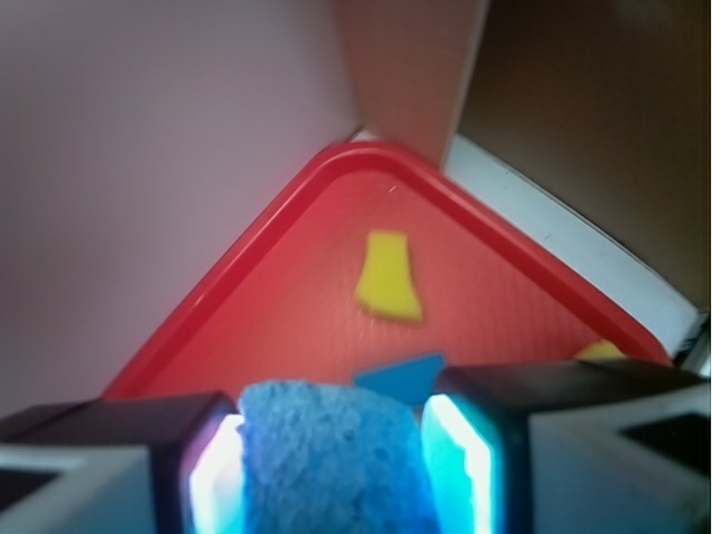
Prompt: For point (x=315, y=167) and point (x=530, y=259), whose distance to the camera is larger? Use a full sentence.
Response: As for point (x=315, y=167) and point (x=530, y=259), the farther away is point (x=315, y=167).

Prompt: How far is point (x=544, y=260) from where the picture was taken? No need to be exact. Tell me briefly.
Response: The camera is separated from point (x=544, y=260) by 253 mm.

Prompt: What's the distance from my viewpoint to point (x=676, y=306)? No need to be exact. Use a full sentence.
Response: Seen from the camera, point (x=676, y=306) lies at a depth of 248 mm.

Prompt: At what distance from the camera does point (x=411, y=356) appear? No need to be exact. Tell me briefly.
Response: In camera coordinates, point (x=411, y=356) has a depth of 266 mm.

Prompt: Does point (x=396, y=287) lie beyond 400 mm of the camera? Write 1 for yes and 0 for no.
Response: 0

